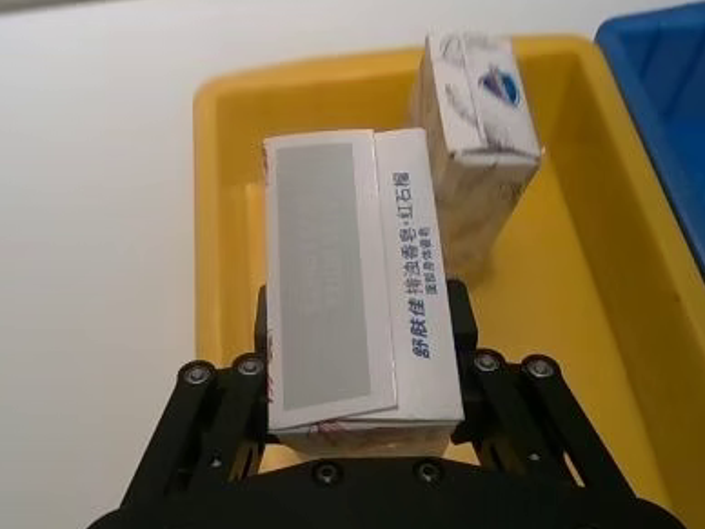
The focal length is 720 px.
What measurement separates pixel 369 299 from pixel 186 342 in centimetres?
19.8

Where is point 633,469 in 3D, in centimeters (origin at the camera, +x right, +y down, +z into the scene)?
(11.3, 8.3, 29.4)

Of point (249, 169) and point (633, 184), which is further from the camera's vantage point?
point (249, 169)

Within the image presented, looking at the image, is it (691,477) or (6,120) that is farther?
(6,120)

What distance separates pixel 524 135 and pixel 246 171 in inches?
6.14

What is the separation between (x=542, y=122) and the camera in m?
0.353

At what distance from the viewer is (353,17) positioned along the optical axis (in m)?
0.425

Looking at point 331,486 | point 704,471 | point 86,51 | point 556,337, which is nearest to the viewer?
point 331,486

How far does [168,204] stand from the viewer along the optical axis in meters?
0.366

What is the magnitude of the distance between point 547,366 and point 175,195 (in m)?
0.261

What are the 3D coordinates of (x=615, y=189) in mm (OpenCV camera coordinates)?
(111, -32, 302)

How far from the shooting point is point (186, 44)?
0.415 m

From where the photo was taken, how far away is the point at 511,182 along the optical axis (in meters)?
0.256

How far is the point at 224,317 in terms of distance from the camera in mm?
276

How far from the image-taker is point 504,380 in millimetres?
149

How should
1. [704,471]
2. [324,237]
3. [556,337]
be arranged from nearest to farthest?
[324,237] < [704,471] < [556,337]

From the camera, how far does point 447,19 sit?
0.425 metres

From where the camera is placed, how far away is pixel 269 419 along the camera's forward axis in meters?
0.144

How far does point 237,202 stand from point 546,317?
15.4 cm

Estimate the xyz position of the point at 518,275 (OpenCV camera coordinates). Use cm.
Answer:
(7.8, 0.5, 33.9)

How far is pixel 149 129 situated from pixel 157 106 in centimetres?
1.6

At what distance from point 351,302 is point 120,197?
0.827 feet
